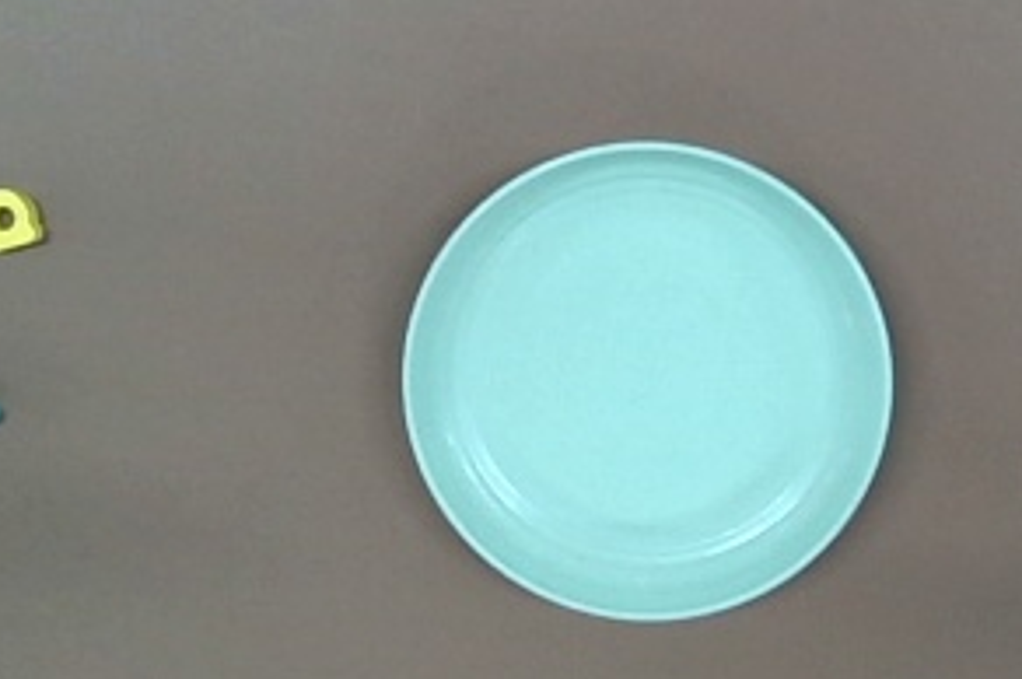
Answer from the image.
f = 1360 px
[INFO] the mint-green plate seen at (649, 383) width estimate: 20.0 cm
[INFO] the mint-green plate seen at (649, 383) z distance from camera: 56.9 cm
